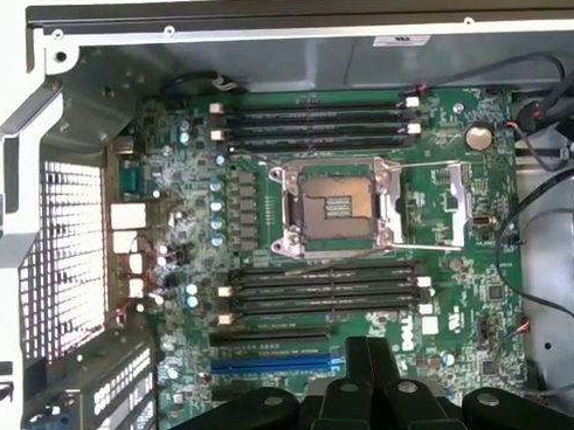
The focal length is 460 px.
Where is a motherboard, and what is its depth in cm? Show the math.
Position in the image: (316, 220)
Edges: (128, 265), (493, 241)
Apparent span = √((493 - 128)² + (265 - 241)²) = 366 px
Actual span ≈ 27.8 cm
Distance = focal length · actual span / apparent span = 460 · 27.8 / 366 = 34.9 cm
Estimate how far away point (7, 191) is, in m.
0.22
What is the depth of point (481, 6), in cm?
21.2
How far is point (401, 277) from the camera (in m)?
0.35
